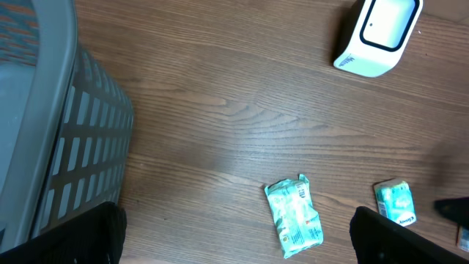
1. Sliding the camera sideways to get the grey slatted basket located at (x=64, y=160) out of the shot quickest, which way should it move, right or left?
right
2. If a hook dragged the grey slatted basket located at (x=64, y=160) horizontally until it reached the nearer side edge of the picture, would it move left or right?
left
